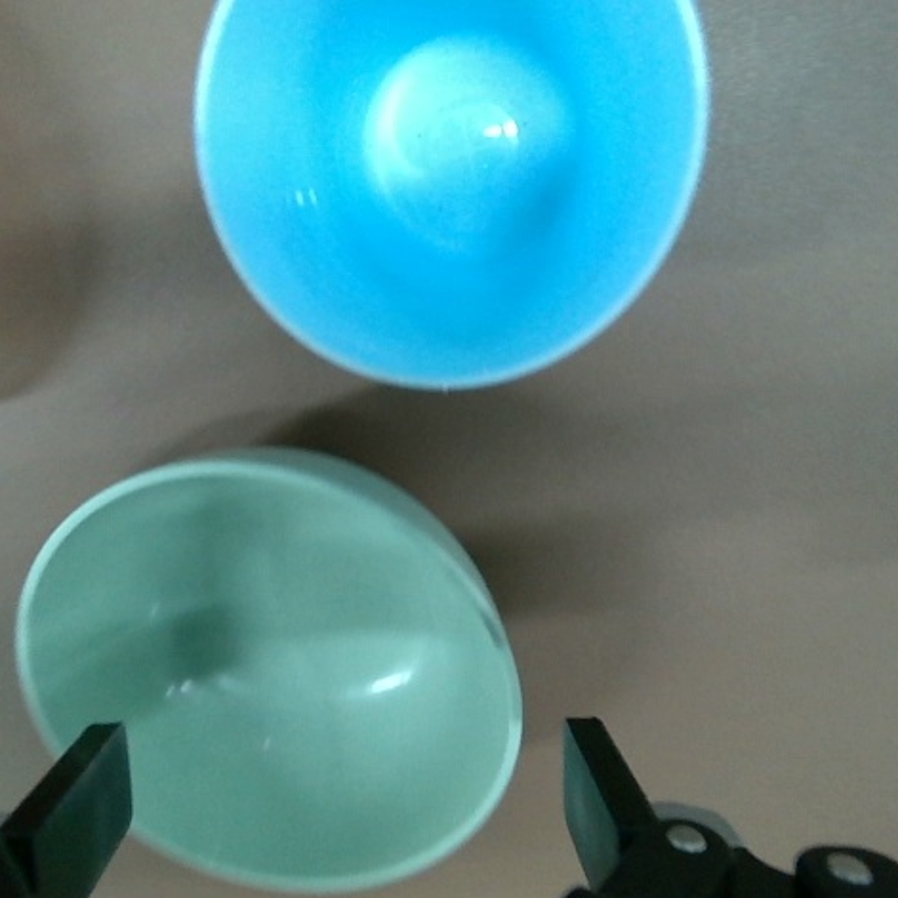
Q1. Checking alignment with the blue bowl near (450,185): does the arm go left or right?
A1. Right

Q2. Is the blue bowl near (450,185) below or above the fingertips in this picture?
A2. Above

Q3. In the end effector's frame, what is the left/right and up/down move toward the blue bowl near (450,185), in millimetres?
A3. Right: 24 millimetres, up: 125 millimetres

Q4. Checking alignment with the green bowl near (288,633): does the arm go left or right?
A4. Left

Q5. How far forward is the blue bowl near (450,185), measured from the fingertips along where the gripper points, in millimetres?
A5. Approx. 34 millimetres

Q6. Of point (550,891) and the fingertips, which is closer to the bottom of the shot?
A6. Point (550,891)

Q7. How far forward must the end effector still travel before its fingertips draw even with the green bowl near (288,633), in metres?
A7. Approx. 0.072 metres

